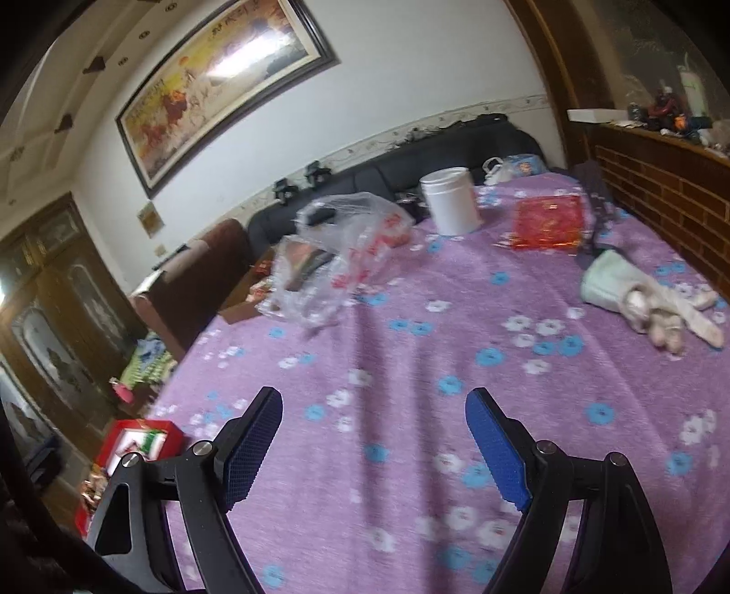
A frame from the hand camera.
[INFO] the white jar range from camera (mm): 407
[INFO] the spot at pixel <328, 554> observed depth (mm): 147
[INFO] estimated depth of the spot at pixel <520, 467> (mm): 63
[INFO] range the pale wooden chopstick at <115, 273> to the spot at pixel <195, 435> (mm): not in the image
